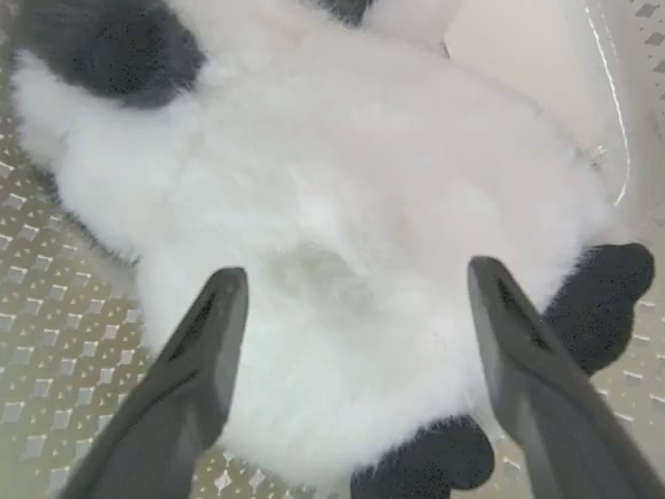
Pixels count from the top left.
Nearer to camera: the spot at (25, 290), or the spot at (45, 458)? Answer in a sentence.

The spot at (45, 458) is closest.

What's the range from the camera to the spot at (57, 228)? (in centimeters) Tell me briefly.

22.9 cm.

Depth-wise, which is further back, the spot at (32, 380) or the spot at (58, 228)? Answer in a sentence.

The spot at (58, 228) is deeper.

